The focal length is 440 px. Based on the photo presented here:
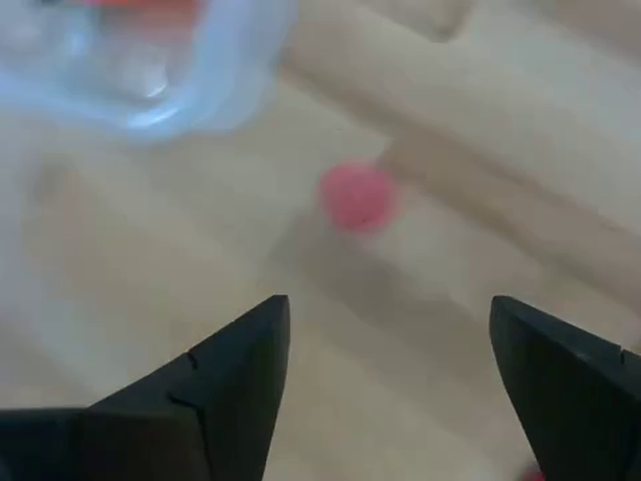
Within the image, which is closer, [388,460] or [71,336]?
[388,460]

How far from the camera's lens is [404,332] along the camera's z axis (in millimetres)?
174

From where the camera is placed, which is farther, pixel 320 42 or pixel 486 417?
pixel 320 42

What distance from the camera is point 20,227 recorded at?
0.24 meters

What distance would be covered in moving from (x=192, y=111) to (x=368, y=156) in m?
0.09

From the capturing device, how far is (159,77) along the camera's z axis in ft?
0.69

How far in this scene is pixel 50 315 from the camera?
0.761ft

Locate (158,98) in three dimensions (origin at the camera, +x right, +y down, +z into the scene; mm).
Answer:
(-75, -66, 211)

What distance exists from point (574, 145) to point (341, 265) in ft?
0.33

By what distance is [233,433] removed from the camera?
0.07 meters

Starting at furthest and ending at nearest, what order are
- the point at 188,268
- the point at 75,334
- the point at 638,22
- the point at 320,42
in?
the point at 75,334 → the point at 188,268 → the point at 320,42 → the point at 638,22

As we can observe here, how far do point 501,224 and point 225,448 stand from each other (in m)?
0.13

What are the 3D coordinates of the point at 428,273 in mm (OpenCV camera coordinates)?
(43, 13, 171)

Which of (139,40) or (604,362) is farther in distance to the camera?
(139,40)

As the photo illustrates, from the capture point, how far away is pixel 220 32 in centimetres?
20.1

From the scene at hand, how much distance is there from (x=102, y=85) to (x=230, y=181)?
85 mm

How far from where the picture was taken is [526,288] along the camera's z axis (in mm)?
159

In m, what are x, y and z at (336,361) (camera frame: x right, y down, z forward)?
(0.007, 0.050, 0.183)

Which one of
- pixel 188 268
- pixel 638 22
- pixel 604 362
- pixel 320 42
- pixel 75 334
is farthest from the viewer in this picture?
pixel 75 334

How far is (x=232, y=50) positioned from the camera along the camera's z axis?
199 mm

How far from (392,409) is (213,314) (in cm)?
8.9

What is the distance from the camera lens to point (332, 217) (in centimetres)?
18.4

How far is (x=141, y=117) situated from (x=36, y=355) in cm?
13.3
